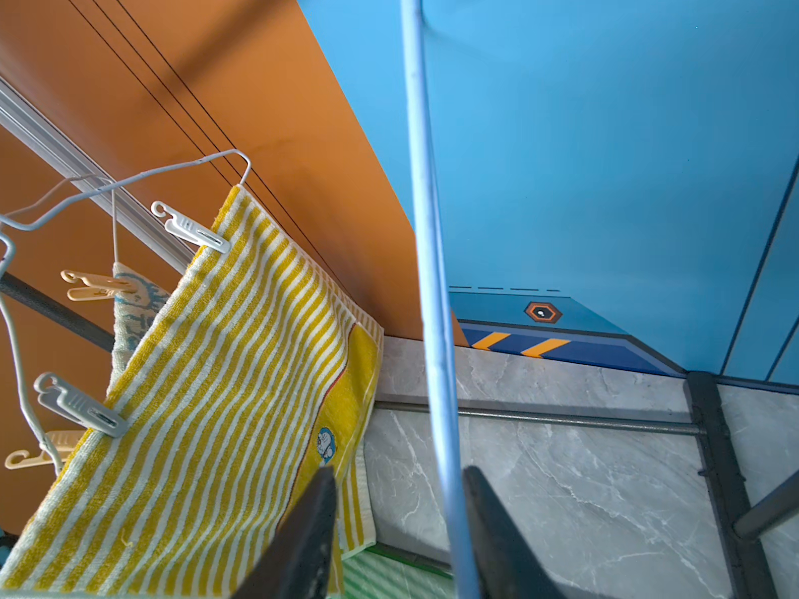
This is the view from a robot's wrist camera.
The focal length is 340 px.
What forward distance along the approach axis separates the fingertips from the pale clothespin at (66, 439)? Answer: about 12.6 centimeters
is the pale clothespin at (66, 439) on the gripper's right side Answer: no
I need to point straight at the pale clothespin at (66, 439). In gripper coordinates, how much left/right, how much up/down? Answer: 26.3 centimeters left, then 12.9 centimeters down
